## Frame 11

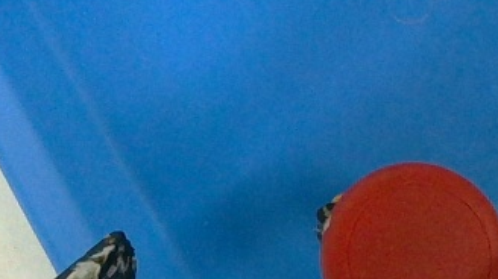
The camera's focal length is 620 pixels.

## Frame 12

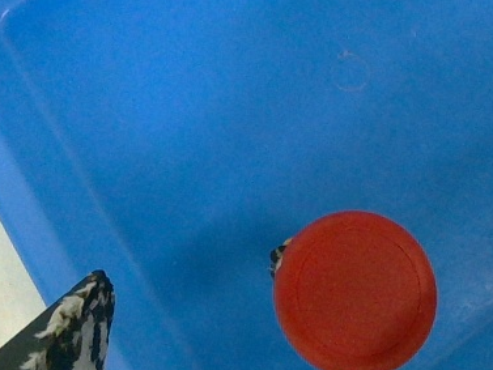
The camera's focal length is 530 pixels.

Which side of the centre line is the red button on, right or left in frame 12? right
